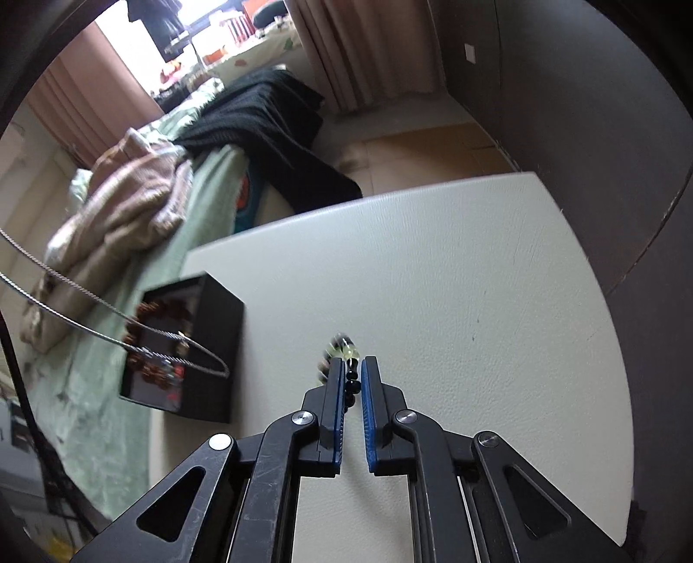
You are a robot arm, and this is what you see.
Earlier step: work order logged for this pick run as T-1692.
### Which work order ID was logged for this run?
The logged work order is T-1692.

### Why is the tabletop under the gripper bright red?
It isn't red, the tabletop is white.

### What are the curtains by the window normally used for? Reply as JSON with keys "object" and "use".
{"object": "curtains", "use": "blocking light and giving privacy"}

### Camera distance of the black box at (212, 318)? Measure in inches.
Estimated at 8.1 in.

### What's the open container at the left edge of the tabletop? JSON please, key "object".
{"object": "black box"}

### Say which is nearer to the lens: the surface at (332, 195) or the white tabletop at (477, 282).
The closer one is the white tabletop at (477, 282).

